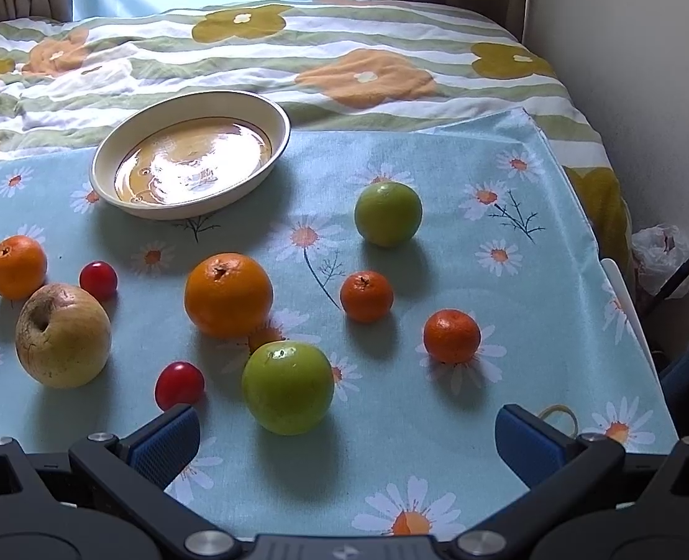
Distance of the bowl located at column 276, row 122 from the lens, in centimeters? Around 43.9 centimeters.
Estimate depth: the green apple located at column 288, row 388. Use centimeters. 24.6 centimeters from the camera.
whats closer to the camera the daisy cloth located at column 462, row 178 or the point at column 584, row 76 That would be the daisy cloth located at column 462, row 178.
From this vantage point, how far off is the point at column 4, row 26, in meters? 1.099 meters or so.
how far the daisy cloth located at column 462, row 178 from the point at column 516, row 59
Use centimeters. It comes to 77.1 centimeters.
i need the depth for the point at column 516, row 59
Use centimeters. About 98.2 centimeters.
